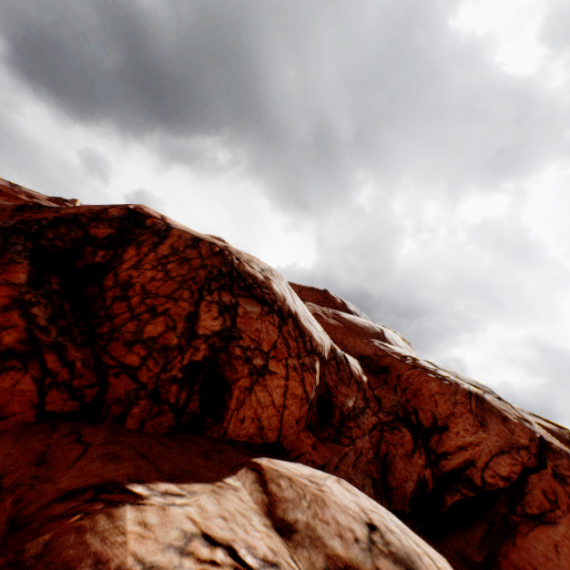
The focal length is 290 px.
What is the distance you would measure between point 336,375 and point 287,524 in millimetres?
7050

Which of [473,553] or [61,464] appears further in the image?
[473,553]

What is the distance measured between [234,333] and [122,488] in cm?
437

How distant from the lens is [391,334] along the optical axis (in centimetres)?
2165

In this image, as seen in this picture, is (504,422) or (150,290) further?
(504,422)

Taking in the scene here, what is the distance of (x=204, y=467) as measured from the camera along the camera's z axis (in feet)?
21.0

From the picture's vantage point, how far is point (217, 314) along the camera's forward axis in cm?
842

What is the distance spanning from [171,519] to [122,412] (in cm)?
288

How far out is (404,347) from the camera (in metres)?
21.1

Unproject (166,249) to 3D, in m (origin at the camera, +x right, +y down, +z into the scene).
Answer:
(-3.75, -1.12, 9.22)

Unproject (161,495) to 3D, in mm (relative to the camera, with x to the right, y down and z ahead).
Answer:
(-2125, 3646, 5000)

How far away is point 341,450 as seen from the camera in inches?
419

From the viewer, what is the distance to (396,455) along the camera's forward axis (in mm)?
12251

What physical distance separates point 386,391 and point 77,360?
12.8 m

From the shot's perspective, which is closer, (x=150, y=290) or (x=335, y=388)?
(x=150, y=290)

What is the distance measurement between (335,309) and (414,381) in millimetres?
10462

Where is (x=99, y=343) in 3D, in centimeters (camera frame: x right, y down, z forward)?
(-467, 150, 735)

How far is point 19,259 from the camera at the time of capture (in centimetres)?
731

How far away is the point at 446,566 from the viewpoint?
6.55 metres

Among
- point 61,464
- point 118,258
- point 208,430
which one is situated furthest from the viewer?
point 118,258

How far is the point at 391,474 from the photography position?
11.8 metres

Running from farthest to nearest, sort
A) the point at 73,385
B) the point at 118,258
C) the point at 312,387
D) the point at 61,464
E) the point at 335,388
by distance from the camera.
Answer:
1. the point at 335,388
2. the point at 312,387
3. the point at 118,258
4. the point at 73,385
5. the point at 61,464

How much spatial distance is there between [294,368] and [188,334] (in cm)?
373
